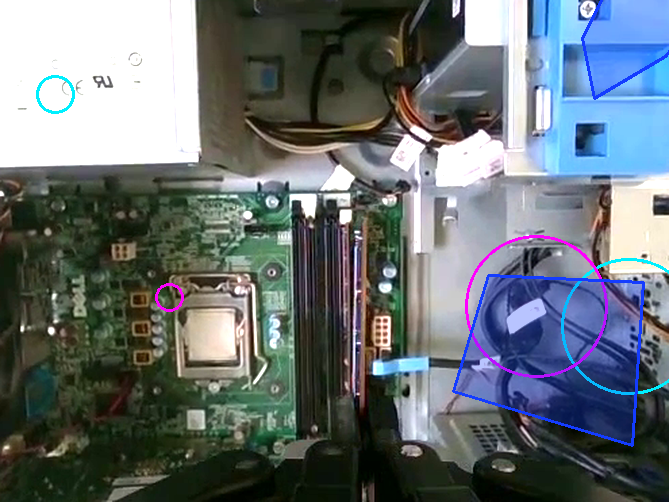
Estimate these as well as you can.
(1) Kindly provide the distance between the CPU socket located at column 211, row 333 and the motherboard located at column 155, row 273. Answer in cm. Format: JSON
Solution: {"value_cm": 5.1}
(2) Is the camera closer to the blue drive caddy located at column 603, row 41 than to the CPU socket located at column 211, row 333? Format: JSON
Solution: {"value": true}
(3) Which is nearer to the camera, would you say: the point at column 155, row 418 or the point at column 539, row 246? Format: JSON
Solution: {"value": "point at column 539, row 246"}
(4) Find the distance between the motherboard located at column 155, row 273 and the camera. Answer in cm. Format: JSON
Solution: {"value_cm": 32.9}
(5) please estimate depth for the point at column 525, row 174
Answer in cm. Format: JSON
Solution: {"value_cm": 18.7}
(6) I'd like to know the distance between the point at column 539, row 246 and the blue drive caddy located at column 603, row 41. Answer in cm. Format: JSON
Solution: {"value_cm": 13.8}
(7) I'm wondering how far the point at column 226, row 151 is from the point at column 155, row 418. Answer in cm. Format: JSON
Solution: {"value_cm": 19.8}
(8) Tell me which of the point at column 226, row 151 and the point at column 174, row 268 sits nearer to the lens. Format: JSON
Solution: {"value": "point at column 226, row 151"}
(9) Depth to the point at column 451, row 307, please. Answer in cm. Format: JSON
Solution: {"value_cm": 35.6}
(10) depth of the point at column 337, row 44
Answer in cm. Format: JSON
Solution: {"value_cm": 32.8}
